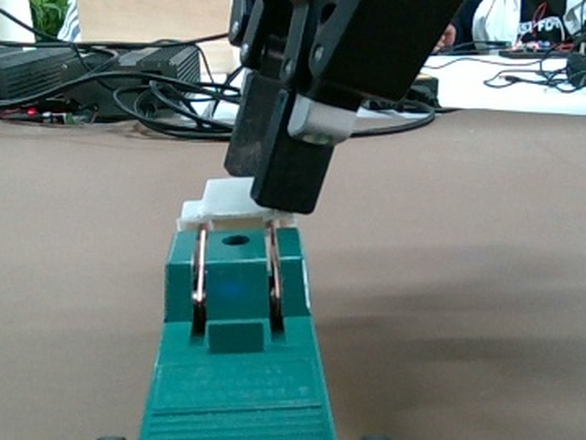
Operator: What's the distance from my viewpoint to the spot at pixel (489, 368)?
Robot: Somewhere near 21.1 centimeters.
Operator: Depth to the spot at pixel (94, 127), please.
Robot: About 61.7 centimeters from the camera.
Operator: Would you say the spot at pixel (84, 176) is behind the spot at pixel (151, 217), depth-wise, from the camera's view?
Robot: Yes
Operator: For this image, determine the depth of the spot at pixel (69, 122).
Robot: The depth is 63.6 centimeters.
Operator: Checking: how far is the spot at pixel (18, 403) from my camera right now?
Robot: 19.8 centimeters.
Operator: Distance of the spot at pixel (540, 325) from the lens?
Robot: I'd say 23.8 centimeters.
